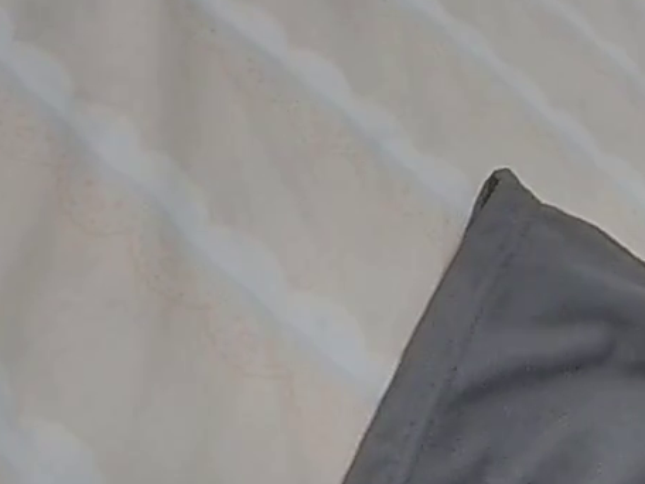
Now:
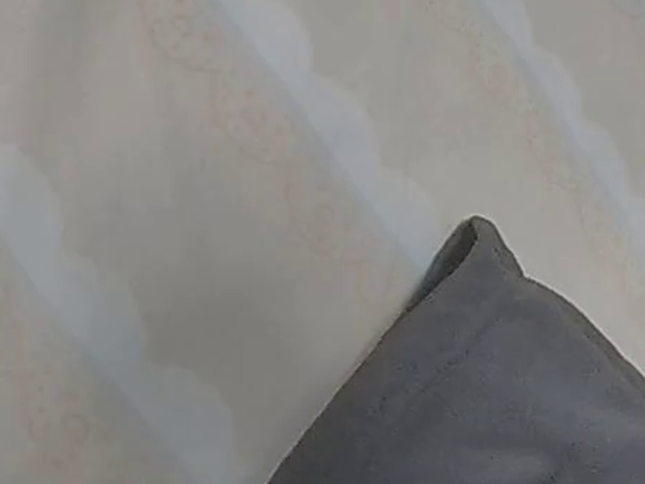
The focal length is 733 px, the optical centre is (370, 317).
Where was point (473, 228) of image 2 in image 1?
[497, 176]
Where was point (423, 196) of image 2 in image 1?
[453, 168]
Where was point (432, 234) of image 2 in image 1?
[467, 191]
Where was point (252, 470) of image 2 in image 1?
[384, 361]
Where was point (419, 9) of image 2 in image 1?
[412, 48]
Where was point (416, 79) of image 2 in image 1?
[424, 94]
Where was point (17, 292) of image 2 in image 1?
[186, 251]
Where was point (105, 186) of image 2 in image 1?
[231, 178]
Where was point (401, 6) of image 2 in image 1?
[398, 48]
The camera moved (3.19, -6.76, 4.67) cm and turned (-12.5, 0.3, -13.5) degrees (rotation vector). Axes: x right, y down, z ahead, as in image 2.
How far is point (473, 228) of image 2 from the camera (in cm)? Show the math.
Same point in image 1: (497, 176)
Lens distortion: small
Corrected for the turn = (497, 176) rotated by (12.5, -0.3, 13.5) degrees = (552, 38)
Parallax in y = 38 − 228 = -190 px
Pixels from centre = 38 − 317 = -279 px
Depth = (focal length × move down − pixels from centre × move ahead) ÷ parallax = (733 × (-6.76) − (-279) × 4.67) ÷ (-190) = (-4955.08 − (-1302.93)) ÷ (-190) = -3652.15 ÷ (-190) = 19.2 cm
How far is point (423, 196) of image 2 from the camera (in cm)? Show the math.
Same point in image 1: (453, 168)
Lens distortion: small
Corrected for the turn = (453, 168) rotated by (12.5, -0.3, 13.5) degrees = (509, 18)
Parallax in y = 18 − 196 = -178 px
Pixels from centre = 18 − 317 = -299 px
Depth = (focal length × move down − pixels from centre × move ahead) ÷ parallax = (733 × (-6.76) − (-299) × 4.67) ÷ (-178) = (-4955.08 − (-1396.33)) ÷ (-178) = -3558.75 ÷ (-178) = 20.0 cm
